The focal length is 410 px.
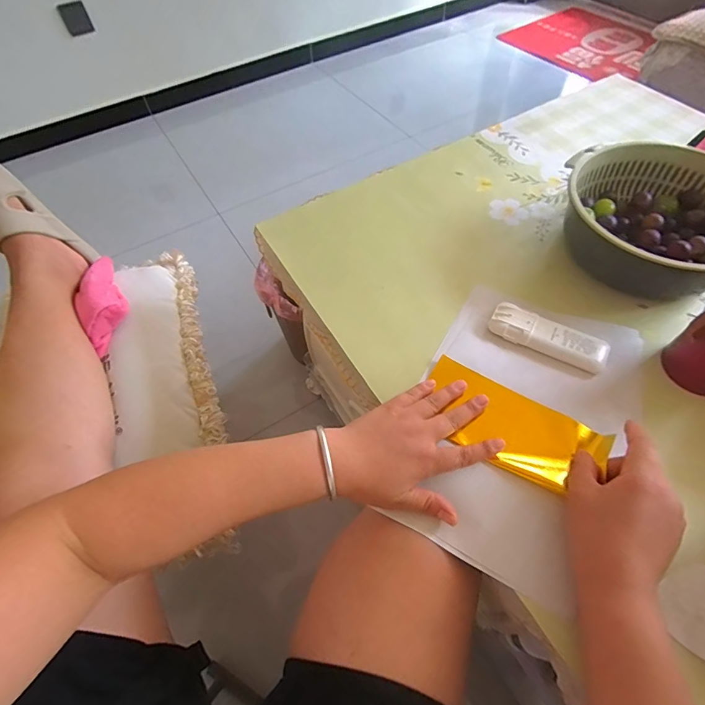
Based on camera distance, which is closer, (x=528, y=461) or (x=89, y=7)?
(x=528, y=461)

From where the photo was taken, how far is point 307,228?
1.919 ft

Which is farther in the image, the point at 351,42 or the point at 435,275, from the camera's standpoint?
the point at 351,42

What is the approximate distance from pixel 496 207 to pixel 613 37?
2.304m

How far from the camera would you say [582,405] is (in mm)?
421

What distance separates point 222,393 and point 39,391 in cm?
44.6

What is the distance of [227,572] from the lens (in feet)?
2.873

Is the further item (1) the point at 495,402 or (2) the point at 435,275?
(2) the point at 435,275

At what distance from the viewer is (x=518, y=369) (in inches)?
17.66

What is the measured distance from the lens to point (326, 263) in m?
0.553

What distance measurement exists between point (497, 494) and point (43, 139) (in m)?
2.041

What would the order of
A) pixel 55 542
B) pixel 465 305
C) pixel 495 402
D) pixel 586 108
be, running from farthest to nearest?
pixel 586 108, pixel 465 305, pixel 495 402, pixel 55 542

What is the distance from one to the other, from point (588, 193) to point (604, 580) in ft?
1.600

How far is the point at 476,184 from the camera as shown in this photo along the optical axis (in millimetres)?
625

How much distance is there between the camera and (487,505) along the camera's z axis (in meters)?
0.380

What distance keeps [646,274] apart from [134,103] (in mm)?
2039

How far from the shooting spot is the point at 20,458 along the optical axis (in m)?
0.485

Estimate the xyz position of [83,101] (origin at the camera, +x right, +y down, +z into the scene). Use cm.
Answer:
(-118.1, -110.2, 178.6)

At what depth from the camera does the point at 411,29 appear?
7.610 feet

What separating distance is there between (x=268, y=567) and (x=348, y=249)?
0.712m

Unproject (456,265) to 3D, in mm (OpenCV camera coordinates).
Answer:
(139, -116, 545)

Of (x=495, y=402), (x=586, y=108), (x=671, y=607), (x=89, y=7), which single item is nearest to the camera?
(x=671, y=607)

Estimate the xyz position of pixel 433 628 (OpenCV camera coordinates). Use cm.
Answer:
(6.8, 23.1, 34.0)
